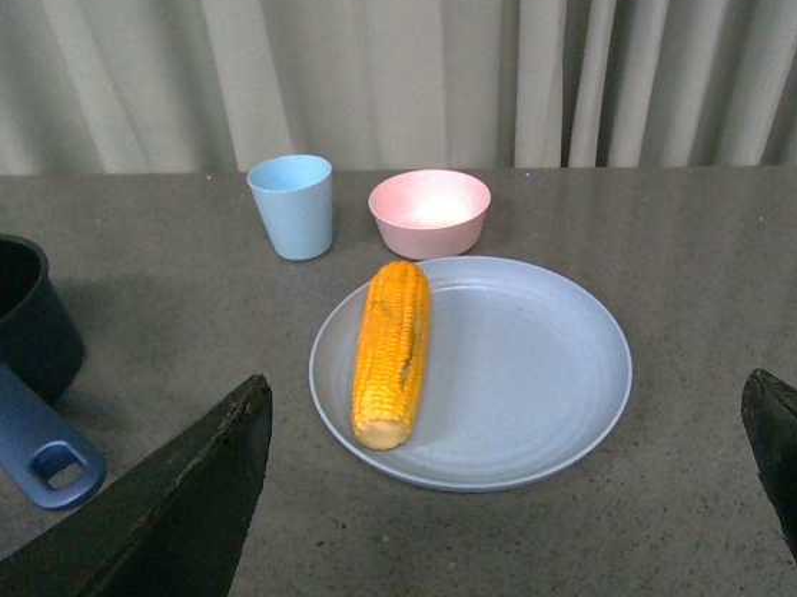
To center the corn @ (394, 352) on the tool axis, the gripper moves 5.1 centimeters to the left and 16.9 centimeters down.
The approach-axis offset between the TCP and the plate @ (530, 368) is 24.6 centimeters.
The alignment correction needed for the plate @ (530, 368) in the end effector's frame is 4.4 centimeters to the right and 20.8 centimeters down.
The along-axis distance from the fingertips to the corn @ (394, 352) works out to 21.6 centimeters.
